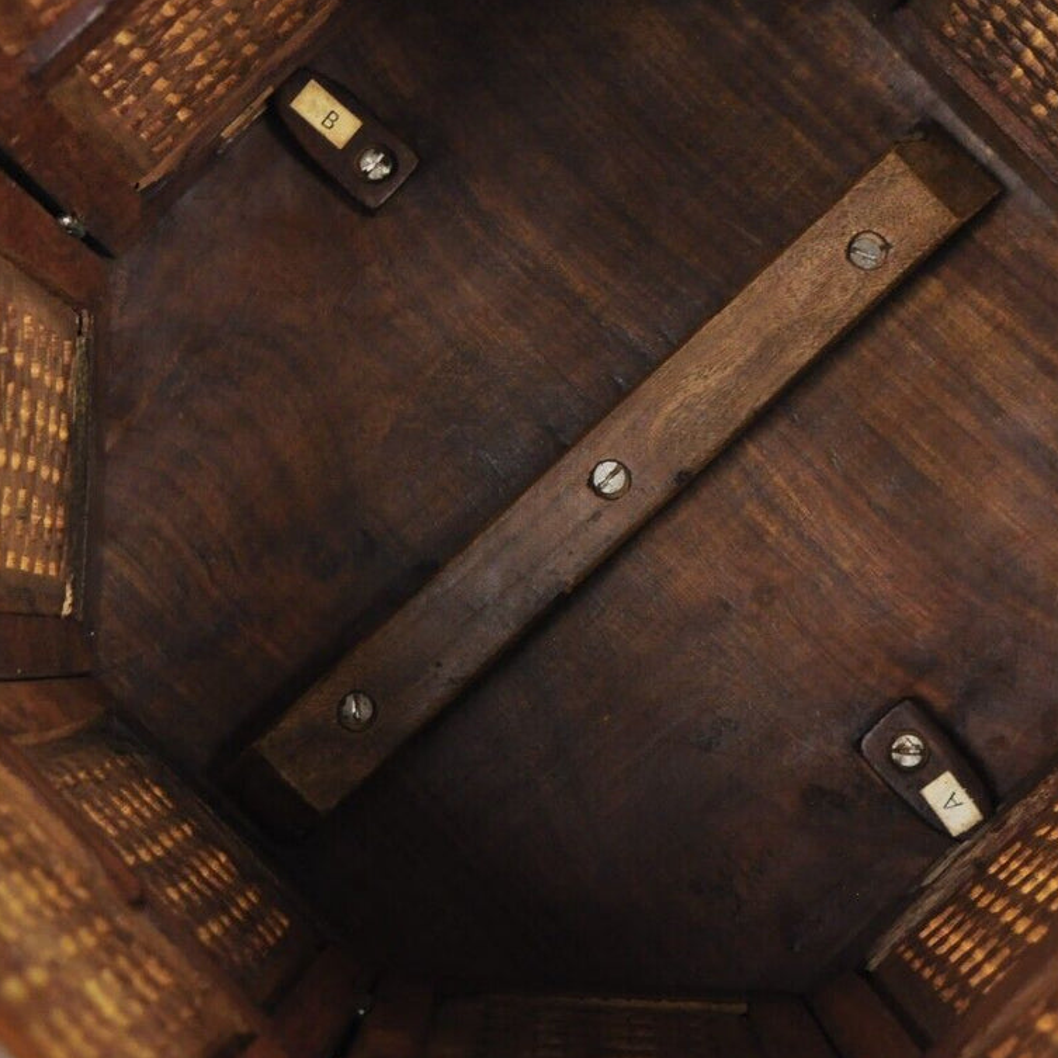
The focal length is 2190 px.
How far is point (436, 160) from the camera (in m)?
0.618
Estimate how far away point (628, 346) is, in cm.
61.3
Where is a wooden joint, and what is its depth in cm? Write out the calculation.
Location: (631, 472)
Endpoints: (266, 783), (965, 156)
Span in pixels = √((965 - 266)² + (783 - 156)²) = 939 px
True span ≈ 25.3 cm
Distance = focal length × true span / span in pixels = 2190 × 25.3 / 939 = 59.0 cm
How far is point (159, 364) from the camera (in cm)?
60.9
